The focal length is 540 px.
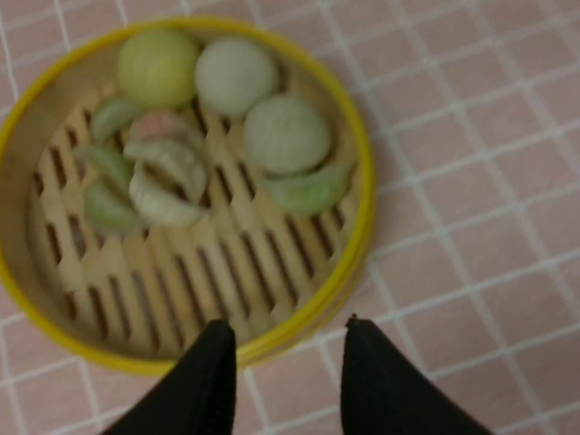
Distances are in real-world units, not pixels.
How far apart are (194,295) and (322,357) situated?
3.41 inches

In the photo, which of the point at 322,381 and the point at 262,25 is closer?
the point at 322,381

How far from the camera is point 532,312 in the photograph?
316mm

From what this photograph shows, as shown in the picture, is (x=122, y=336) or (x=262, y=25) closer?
(x=122, y=336)

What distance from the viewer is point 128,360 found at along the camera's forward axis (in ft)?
0.954

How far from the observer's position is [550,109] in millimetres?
350

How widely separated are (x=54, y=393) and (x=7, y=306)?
6.7cm

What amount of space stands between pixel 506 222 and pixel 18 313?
1.022ft

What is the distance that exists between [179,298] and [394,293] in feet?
0.426

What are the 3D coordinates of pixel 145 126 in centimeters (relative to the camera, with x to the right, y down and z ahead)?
(-9.2, -5.8, 34.8)

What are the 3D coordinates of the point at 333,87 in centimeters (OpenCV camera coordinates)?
(2.6, -7.6, 32.3)

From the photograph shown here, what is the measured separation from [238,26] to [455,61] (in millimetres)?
146

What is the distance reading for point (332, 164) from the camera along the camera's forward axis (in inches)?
13.17

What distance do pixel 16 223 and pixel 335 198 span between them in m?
0.198

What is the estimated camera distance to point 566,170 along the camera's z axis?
0.337 metres

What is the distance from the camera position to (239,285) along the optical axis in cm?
33.3

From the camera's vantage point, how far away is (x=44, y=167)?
0.362 m

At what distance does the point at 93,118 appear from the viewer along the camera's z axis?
14.35 inches

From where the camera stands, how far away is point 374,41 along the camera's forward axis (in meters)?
0.382

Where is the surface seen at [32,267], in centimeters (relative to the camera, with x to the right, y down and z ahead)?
(-15.9, 3.1, 33.4)
